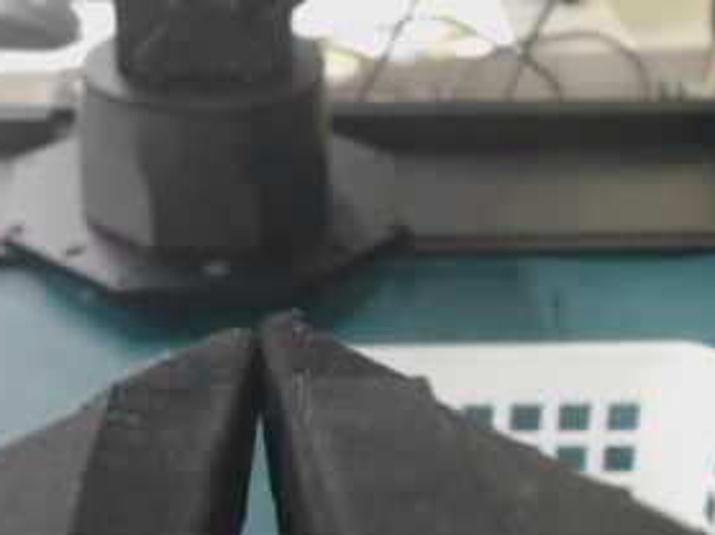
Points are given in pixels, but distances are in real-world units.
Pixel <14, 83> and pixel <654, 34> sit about 0.421 m from each other.
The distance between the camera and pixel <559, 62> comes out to 1.052 m.
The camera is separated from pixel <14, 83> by 0.955 m.
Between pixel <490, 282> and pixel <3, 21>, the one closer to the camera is pixel <490, 282>.
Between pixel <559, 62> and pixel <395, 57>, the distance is 0.101 m.
